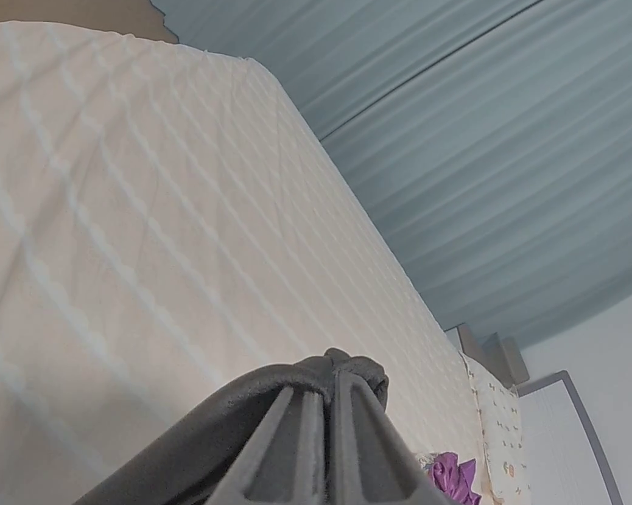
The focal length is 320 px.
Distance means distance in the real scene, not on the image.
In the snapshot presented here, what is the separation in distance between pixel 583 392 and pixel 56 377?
196.4 cm

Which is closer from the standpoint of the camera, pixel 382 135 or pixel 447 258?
pixel 382 135

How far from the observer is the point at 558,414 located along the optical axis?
1.230m

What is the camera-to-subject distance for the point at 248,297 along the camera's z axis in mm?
457

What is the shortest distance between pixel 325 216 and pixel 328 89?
81.9cm

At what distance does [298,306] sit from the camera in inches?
21.83

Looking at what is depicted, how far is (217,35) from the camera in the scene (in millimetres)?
1339

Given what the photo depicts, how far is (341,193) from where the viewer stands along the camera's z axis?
107.4 centimetres

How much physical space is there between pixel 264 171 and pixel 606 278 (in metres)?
1.960

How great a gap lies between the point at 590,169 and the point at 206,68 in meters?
1.696

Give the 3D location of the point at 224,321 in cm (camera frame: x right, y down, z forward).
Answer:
(-11.7, 9.1, 40.1)

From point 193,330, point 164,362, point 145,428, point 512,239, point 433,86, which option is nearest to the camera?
point 145,428

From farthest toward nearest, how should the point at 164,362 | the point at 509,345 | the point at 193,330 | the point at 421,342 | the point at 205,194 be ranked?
the point at 509,345
the point at 421,342
the point at 205,194
the point at 193,330
the point at 164,362

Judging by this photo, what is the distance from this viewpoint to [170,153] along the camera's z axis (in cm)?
44.4

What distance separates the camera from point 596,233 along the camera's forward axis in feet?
4.332

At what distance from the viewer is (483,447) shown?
102.4 centimetres

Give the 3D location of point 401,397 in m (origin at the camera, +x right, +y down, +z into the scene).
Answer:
(0.203, 0.354, 0.723)

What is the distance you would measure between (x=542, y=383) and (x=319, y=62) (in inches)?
78.59

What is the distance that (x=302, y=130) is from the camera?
1034 millimetres

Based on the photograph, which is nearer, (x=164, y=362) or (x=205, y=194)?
(x=164, y=362)

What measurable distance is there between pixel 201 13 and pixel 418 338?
1802 mm

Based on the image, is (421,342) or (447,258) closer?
(421,342)

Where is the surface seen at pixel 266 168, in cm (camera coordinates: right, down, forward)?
(-11.2, -18.7, 68.9)
